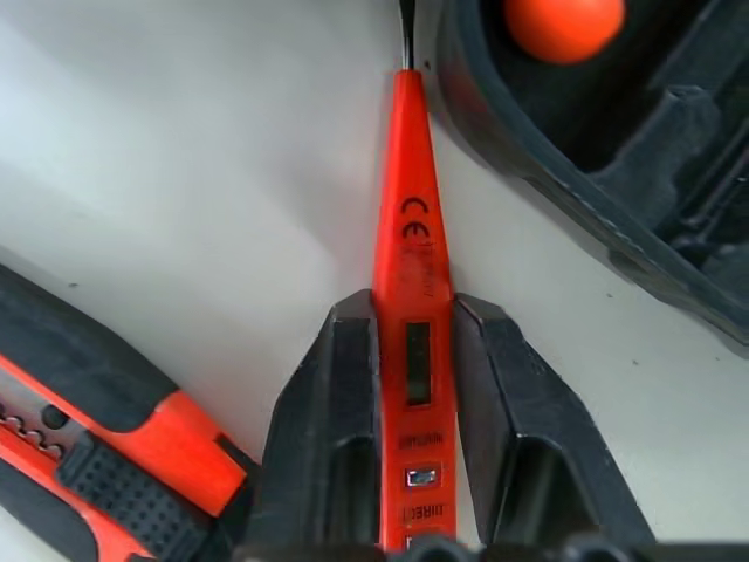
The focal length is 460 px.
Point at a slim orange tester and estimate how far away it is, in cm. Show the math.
Position in the image: (412, 293)
Endpoints: (374, 276), (450, 274)
Size in the image = √((450 - 374)² + (276 - 274)²) = 76 px
True size ≈ 1.5 cm
Distance from the camera = focal length × true size / size in the image = 460 × 1.5 / 76 = 9.1 cm
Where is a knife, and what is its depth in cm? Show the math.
Position in the image: (105, 467)
Endpoints: (25, 523), (152, 364)
Size in the image = √((152 - 25)² + (523 - 364)²) = 203 px
True size ≈ 3.9 cm
Distance from the camera = focal length × true size / size in the image = 460 × 3.9 / 203 = 8.8 cm
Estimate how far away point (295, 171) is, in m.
0.09
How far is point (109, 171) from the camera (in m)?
0.09
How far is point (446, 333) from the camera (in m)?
0.09
